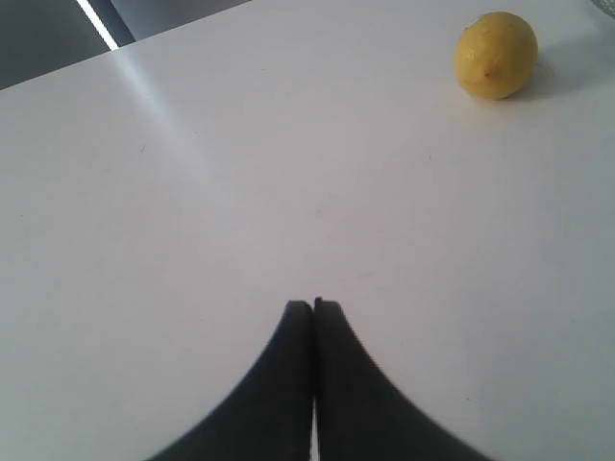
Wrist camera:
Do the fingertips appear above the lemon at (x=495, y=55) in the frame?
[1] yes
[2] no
[2] no
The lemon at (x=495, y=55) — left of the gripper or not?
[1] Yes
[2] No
[2] No
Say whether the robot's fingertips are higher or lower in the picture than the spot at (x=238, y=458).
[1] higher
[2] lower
[1] higher
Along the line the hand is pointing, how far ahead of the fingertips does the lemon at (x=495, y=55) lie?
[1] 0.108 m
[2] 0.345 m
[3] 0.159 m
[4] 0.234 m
[4] 0.234 m
